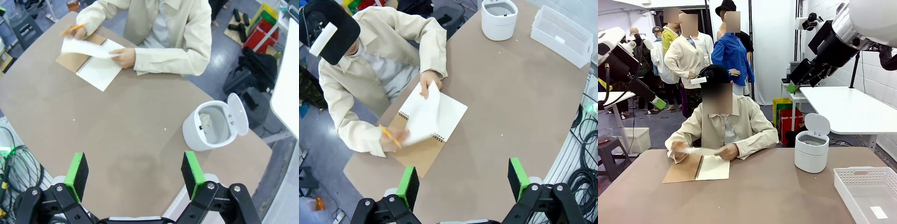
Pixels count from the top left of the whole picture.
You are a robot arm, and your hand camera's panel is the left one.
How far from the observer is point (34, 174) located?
2.029 feet

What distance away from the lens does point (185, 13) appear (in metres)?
0.55

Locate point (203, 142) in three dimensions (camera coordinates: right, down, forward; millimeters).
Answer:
(146, 73, 446)

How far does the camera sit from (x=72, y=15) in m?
0.71

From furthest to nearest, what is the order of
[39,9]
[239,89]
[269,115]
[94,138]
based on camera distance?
[39,9] > [269,115] > [239,89] > [94,138]

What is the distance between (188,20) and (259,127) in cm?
149.6

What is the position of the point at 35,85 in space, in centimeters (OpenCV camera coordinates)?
(-47.6, -12.4, 58.7)

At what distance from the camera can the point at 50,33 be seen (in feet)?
2.18

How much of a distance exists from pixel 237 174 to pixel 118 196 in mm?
433

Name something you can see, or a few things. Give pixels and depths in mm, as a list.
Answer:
- bin (210, 126): 574 mm
- notebook (96, 72): 620 mm
- paper (86, 47): 545 mm

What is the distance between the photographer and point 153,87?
0.62m

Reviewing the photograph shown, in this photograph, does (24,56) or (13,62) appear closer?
(24,56)

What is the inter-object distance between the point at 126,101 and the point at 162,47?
0.33m

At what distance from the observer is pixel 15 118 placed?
21.34 inches

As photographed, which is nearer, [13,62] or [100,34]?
[100,34]

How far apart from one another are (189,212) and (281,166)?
2.12 metres

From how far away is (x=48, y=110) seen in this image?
565mm

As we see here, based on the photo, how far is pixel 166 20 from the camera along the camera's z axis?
2.005ft
